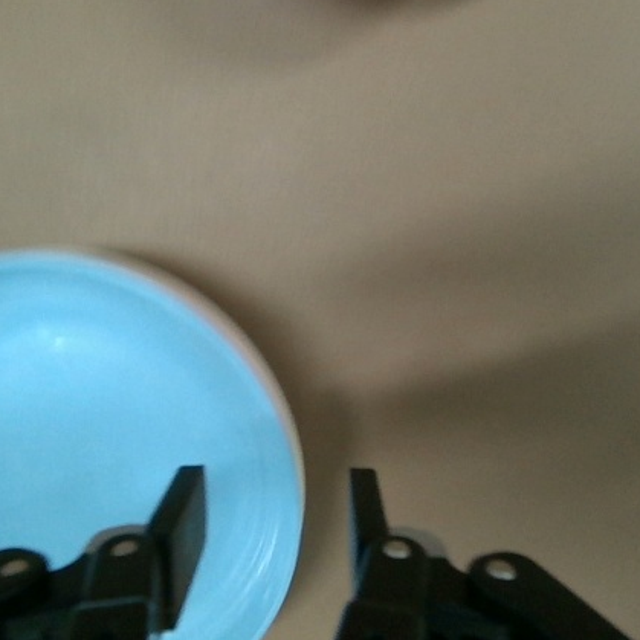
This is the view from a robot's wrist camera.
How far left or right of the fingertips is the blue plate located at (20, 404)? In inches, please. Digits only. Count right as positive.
-4.7

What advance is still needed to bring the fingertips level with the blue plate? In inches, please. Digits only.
3.8

